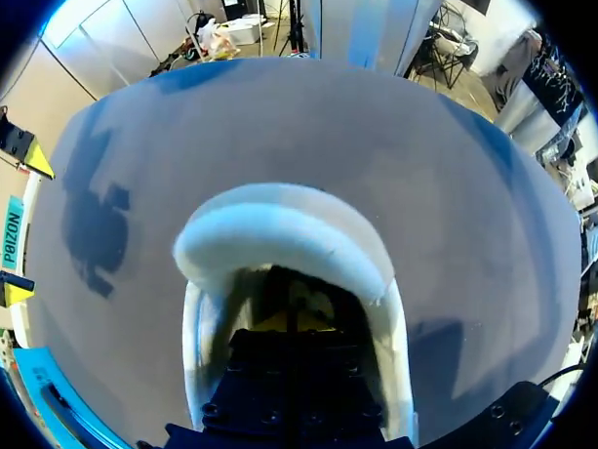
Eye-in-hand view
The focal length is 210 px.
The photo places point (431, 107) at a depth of 18.3 cm.
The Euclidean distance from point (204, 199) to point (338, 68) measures 22.0 cm.
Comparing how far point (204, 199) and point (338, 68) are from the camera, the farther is point (338, 68).
